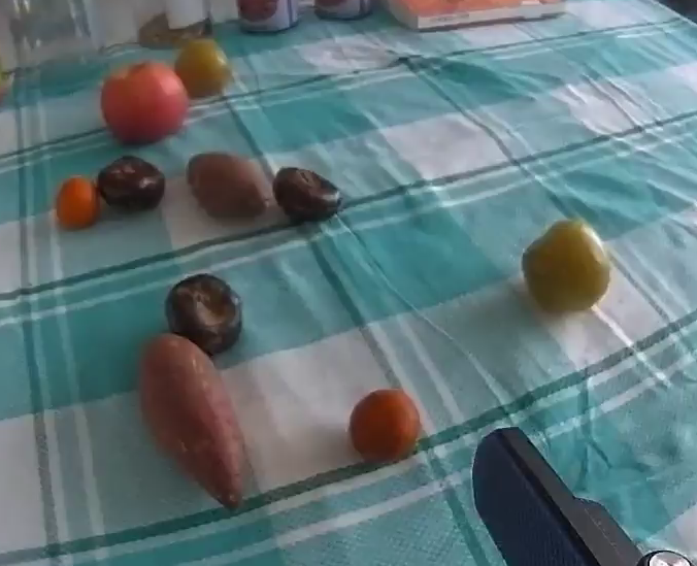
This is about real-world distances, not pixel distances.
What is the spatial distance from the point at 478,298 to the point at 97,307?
0.727ft

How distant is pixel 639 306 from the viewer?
36.2 cm

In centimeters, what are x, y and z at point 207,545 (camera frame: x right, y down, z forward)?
(-5.7, 11.5, 25.6)

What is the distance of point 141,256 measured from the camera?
0.380m

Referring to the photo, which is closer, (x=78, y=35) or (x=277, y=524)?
(x=277, y=524)

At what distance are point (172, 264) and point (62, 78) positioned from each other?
0.308 m

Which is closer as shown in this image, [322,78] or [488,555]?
[488,555]

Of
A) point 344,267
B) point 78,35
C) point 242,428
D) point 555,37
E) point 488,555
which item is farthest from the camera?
point 555,37

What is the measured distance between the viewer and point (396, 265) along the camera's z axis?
0.382 meters

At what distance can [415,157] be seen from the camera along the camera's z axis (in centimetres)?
45.8

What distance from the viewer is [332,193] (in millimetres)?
399

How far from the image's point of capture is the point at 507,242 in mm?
400

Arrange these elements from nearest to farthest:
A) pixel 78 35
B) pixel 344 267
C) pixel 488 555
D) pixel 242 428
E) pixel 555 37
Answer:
pixel 488 555 → pixel 242 428 → pixel 344 267 → pixel 78 35 → pixel 555 37

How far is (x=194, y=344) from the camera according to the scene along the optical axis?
0.964ft

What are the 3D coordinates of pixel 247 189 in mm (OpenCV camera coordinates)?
(-61, -57, 381)

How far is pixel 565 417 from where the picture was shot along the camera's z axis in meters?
0.307

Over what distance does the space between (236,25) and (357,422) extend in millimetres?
500

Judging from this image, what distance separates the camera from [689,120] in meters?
0.517

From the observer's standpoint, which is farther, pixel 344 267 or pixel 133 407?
pixel 344 267

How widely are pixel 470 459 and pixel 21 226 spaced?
12.95 inches

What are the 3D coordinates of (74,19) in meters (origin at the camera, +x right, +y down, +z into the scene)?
(-0.250, -0.251, 0.523)

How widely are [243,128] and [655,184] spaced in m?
0.326

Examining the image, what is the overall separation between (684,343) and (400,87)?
32.1 centimetres
